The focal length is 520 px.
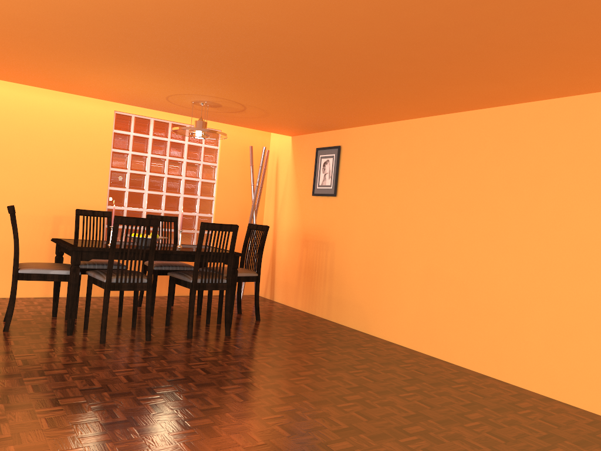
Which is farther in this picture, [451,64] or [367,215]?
[367,215]

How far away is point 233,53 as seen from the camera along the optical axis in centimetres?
273

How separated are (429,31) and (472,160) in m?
1.49

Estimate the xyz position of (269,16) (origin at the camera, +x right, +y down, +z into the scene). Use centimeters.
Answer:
(-13, -87, 217)

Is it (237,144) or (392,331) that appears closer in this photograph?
(392,331)

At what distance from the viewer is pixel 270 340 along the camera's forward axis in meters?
3.70

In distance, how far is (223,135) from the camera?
4.05m

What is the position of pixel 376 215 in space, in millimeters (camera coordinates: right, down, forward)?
(618, -79, 4231)

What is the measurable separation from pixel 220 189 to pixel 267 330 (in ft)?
6.28

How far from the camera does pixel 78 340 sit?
3.25 m

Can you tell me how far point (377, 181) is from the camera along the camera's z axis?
4.25 metres

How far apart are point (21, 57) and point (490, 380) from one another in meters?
3.49

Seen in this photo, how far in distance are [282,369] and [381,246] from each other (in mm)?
1510

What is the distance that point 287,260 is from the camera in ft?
17.3

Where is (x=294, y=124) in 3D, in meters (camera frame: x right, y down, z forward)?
(-0.06, -0.90, 4.66)

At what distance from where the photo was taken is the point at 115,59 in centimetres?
304

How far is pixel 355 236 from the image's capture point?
14.5ft

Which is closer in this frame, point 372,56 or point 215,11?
point 215,11

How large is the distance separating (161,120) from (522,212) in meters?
3.42

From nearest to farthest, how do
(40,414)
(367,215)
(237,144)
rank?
(40,414) < (367,215) < (237,144)

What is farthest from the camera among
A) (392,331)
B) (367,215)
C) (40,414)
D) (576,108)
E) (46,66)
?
(367,215)

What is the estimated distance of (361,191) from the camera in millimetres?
4398

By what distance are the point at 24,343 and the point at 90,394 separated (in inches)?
39.3
